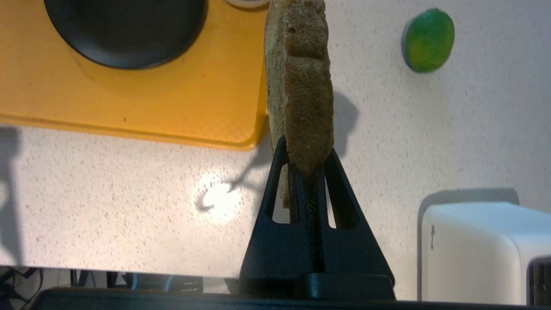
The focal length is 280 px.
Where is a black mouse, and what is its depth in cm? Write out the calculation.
Position in the image: (129, 33)
Edges: (60, 34), (198, 34)
Size in the image = 198 - 60 = 138 px
Real size ≈ 17.5 cm
Distance from the camera = focal length · real size / size in the image = 280 · 17.5 / 138 = 35.5 cm
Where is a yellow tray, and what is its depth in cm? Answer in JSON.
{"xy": [190, 101], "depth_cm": 38.8}
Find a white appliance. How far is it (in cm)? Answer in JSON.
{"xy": [484, 238], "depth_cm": 30.4}
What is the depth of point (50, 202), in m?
0.374
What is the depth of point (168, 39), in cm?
37.0
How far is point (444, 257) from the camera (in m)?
0.365
